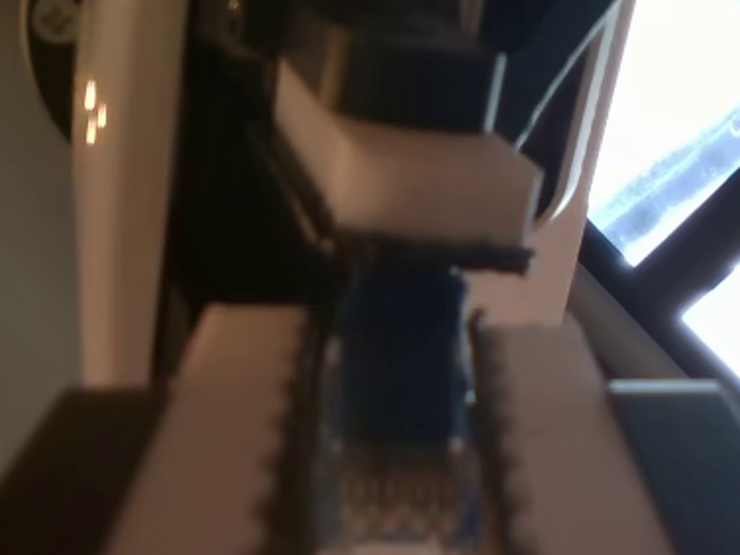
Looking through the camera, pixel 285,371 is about 108 millimeters away.
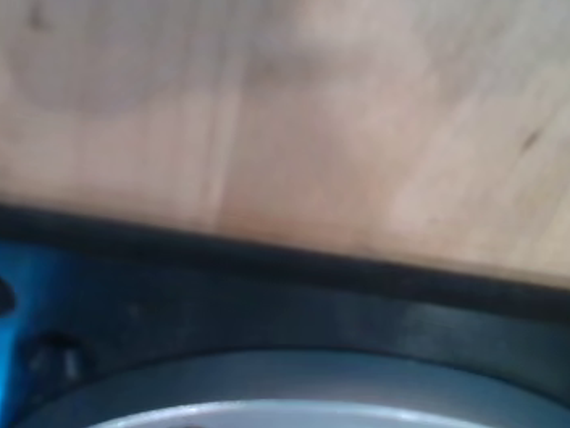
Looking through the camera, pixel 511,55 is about 113 millimeters away.
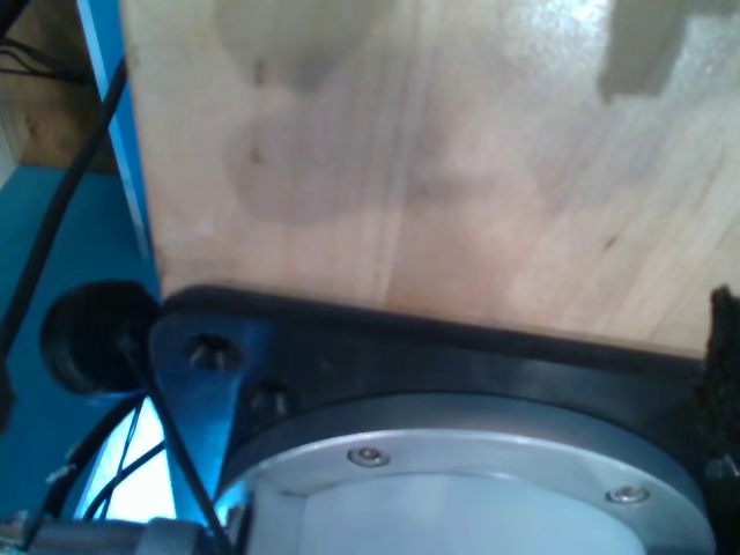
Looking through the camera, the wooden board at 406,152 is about 109 millimeters away.
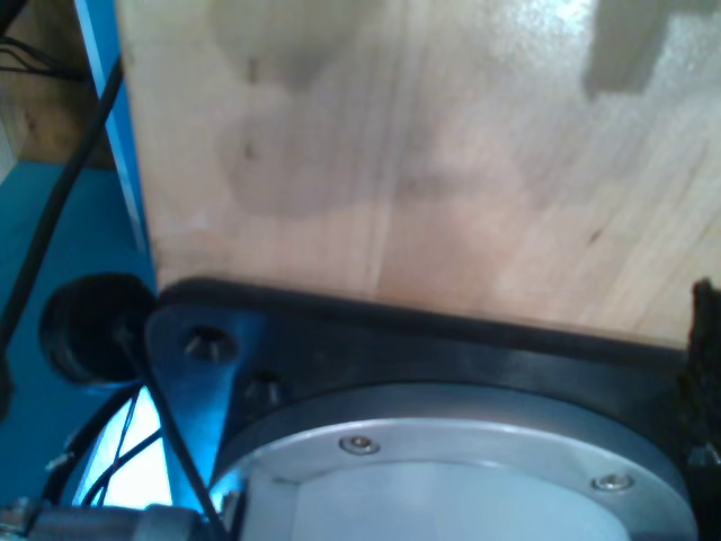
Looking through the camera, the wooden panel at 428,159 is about 110 millimeters away.
